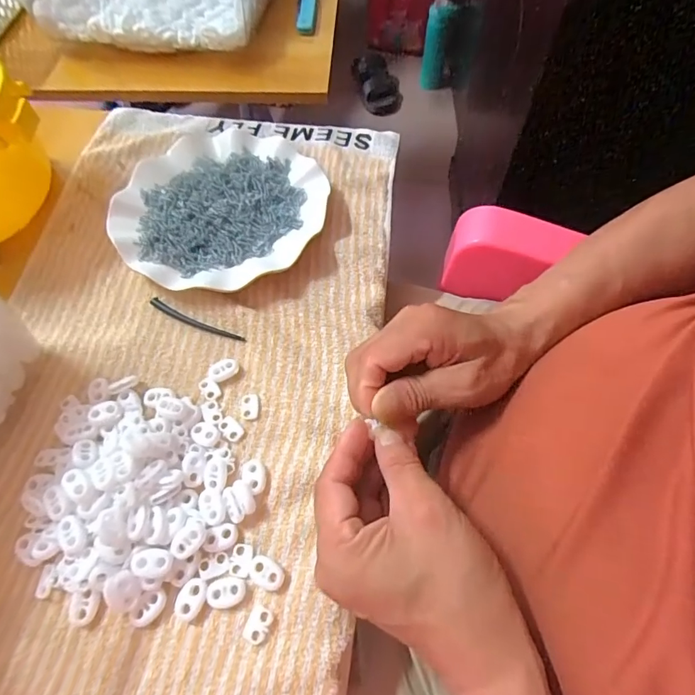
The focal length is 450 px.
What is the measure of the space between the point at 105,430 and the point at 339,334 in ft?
0.588

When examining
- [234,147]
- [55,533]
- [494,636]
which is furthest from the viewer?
[234,147]

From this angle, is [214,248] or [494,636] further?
[214,248]

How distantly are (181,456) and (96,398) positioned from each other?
82 mm

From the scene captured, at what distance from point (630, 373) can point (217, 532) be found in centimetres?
25.6

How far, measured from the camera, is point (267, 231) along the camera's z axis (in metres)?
0.389

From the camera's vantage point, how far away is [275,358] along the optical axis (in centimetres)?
34.0

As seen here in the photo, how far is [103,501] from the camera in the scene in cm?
28.0

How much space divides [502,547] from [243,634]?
15.5cm

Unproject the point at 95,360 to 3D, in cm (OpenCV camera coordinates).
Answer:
(-19.4, 0.9, 34.2)

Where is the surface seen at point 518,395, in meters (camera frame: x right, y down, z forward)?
(0.102, 0.029, 0.273)

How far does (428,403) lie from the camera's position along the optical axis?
10.82 inches

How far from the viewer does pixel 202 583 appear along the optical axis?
0.271m

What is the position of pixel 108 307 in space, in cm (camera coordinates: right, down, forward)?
(-19.7, -3.3, 36.5)

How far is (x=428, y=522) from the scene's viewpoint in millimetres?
214

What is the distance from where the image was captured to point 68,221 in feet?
1.319

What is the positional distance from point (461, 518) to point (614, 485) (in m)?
0.072

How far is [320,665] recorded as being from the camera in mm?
256

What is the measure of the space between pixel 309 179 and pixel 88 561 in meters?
0.334

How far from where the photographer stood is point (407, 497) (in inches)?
8.84

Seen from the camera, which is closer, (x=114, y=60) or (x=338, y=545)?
(x=338, y=545)

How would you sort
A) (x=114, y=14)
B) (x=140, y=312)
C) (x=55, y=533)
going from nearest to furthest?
(x=55, y=533) < (x=140, y=312) < (x=114, y=14)

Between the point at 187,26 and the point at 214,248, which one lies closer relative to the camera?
the point at 214,248
